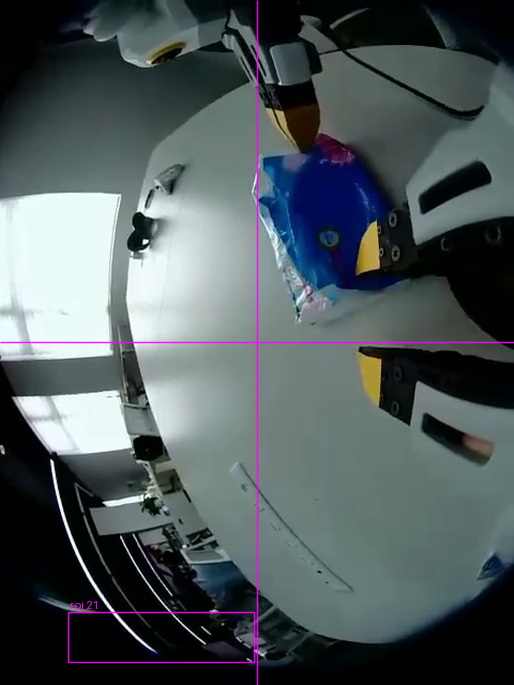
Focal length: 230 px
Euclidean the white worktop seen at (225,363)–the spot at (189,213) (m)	0.304
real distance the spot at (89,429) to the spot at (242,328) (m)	3.999
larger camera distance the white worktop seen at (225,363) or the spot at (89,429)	spot at (89,429)
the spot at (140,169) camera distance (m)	1.404
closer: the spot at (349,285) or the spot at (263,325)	spot at (349,285)
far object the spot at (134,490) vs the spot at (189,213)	spot at (134,490)
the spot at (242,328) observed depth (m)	0.263
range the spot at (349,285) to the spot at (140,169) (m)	2.114
